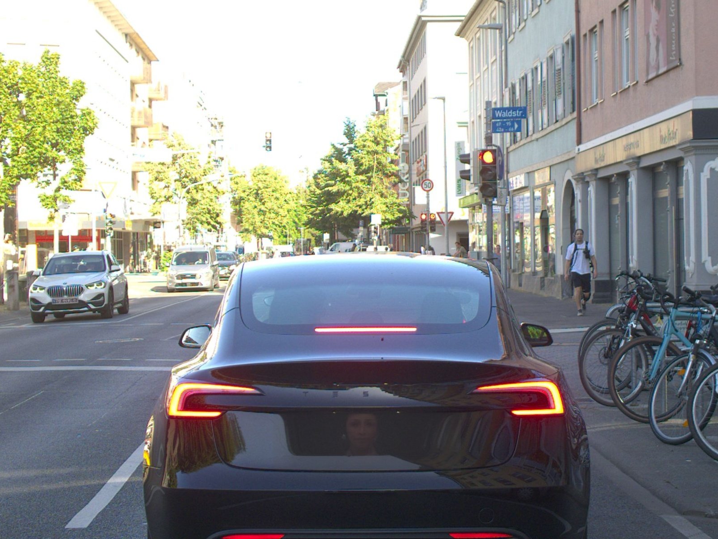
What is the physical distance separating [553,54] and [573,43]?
386 centimetres

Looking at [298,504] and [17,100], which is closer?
[298,504]

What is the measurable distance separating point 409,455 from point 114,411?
881cm

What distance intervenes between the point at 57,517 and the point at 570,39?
36655mm

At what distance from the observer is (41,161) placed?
145 ft

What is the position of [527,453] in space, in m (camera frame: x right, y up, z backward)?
(0.64, -0.69, -5.83)

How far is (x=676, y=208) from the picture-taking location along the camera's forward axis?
32280 millimetres

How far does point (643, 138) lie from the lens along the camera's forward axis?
3279 cm

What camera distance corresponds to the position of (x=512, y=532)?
568cm

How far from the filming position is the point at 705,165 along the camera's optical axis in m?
27.4

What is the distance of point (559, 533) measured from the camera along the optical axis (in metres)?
5.74

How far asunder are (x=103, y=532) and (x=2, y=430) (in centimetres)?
477

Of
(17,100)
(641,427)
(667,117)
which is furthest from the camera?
(17,100)

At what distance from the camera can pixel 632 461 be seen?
1067cm

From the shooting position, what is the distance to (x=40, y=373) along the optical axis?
61.5ft

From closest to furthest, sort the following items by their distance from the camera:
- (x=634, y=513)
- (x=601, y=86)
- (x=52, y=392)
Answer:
(x=634, y=513) → (x=52, y=392) → (x=601, y=86)

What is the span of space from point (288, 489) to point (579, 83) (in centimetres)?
3738

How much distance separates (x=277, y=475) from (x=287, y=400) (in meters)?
0.33

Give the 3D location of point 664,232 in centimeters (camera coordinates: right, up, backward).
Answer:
(642, 77, -3224)

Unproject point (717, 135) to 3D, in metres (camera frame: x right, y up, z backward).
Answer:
(6.34, 2.35, -27.17)

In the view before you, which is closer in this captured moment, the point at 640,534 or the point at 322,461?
the point at 322,461

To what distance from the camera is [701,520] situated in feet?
27.8

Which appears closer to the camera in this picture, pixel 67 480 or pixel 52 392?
pixel 67 480
